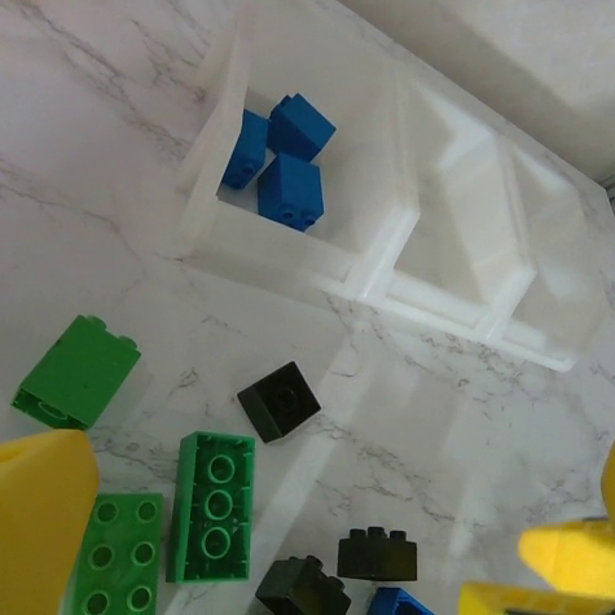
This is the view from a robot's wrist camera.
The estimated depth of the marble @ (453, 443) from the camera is 37 cm.
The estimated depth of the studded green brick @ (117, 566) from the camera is 20 cm.
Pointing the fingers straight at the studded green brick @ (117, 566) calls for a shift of 9 cm to the left and 12 cm down.
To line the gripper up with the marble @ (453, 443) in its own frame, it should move 8 cm to the right and 20 cm down.
